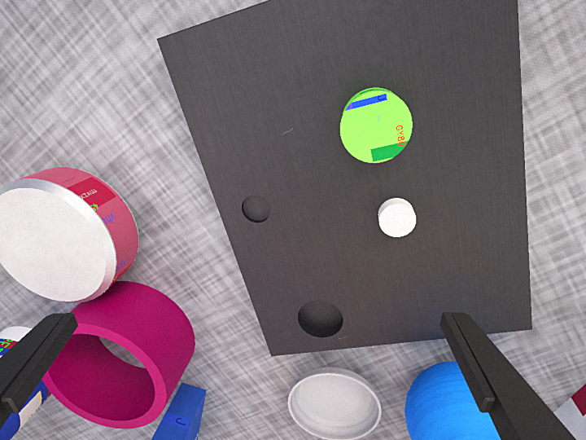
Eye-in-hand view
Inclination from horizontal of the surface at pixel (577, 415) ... 90 deg
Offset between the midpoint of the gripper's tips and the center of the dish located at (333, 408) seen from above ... 0.169 m
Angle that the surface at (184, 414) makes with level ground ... 90 deg
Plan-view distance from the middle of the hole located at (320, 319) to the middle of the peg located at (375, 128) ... 0.130 m
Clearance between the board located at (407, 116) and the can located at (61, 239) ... 0.062 m
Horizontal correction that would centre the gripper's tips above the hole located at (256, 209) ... 0.034 m
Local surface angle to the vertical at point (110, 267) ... 45 deg
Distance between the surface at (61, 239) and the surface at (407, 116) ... 0.205 m
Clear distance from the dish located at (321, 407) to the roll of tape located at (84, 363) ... 0.079 m
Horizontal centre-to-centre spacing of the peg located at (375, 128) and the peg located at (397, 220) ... 0.053 m
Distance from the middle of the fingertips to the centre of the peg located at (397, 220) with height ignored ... 0.052 m
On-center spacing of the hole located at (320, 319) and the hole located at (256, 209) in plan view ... 0.085 m
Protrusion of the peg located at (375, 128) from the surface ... 0.022 m
